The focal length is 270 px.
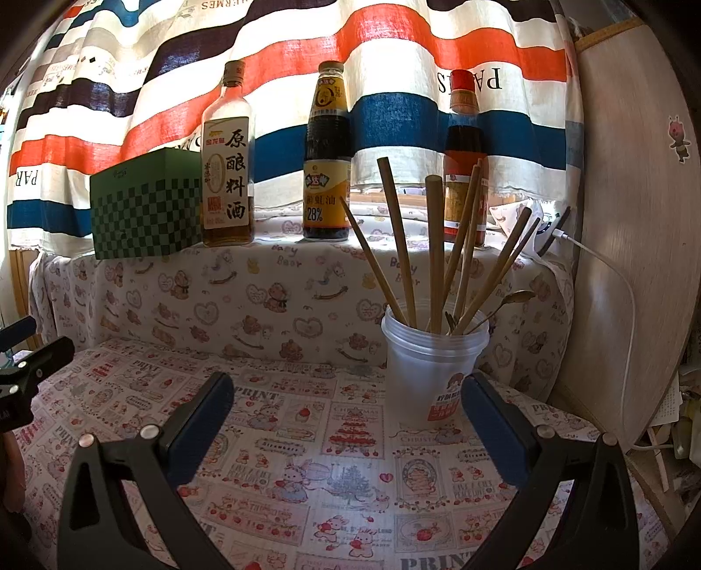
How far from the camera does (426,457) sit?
0.625 feet

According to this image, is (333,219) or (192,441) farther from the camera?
(333,219)

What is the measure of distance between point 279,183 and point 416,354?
0.279 meters

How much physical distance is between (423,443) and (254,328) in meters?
0.232

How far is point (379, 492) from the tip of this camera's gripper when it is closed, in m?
0.115

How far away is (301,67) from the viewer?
0.855 feet

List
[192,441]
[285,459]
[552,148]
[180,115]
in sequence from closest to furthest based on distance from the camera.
[192,441] → [285,459] → [552,148] → [180,115]

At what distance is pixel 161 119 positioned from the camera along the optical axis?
28.2 cm

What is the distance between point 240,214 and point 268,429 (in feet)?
0.793

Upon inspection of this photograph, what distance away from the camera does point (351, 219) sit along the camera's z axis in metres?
0.254

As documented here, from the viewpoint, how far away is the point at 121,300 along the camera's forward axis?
304 millimetres

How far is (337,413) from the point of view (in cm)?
24.7

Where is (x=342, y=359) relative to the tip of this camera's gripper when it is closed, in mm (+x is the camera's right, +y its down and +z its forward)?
(-9, 43, 201)

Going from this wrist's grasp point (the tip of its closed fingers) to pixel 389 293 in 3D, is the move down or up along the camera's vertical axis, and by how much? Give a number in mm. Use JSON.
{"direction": "up", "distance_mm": 39}

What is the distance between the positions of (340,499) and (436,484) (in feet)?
0.245

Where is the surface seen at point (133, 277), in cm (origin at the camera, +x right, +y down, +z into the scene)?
(-30.7, -2.6, 29.2)

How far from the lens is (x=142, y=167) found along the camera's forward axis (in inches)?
8.90

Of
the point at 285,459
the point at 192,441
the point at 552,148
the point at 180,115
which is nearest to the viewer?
the point at 192,441

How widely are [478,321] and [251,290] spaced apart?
0.250m

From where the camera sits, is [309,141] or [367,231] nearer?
[309,141]

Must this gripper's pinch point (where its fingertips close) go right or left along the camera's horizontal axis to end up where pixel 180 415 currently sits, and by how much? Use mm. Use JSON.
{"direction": "left", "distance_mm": 56}

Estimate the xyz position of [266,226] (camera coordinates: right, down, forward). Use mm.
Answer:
(-126, -105, 386)

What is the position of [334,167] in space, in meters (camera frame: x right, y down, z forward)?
(-0.016, -0.150, 0.288)

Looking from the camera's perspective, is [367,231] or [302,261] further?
[367,231]

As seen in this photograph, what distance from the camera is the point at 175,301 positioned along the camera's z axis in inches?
11.85

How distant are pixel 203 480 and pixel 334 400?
6.13 inches

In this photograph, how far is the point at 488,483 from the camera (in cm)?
15.4
